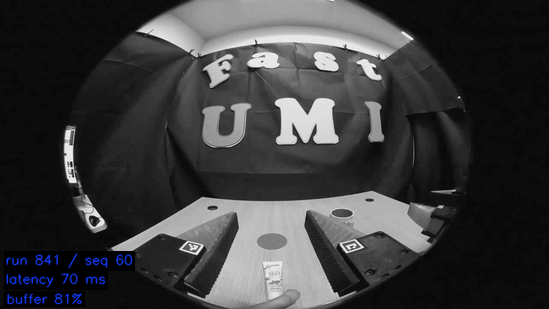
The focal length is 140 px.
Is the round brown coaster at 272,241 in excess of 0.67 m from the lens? No.
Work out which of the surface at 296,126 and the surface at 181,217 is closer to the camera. The surface at 181,217.
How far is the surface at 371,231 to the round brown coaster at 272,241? 0.340 m.
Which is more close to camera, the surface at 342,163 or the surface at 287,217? The surface at 287,217.
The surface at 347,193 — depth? 0.683 m.
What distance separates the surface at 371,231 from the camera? 0.308 m.
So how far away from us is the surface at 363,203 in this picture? 0.549 m.
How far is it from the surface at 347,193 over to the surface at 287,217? 0.410 m.
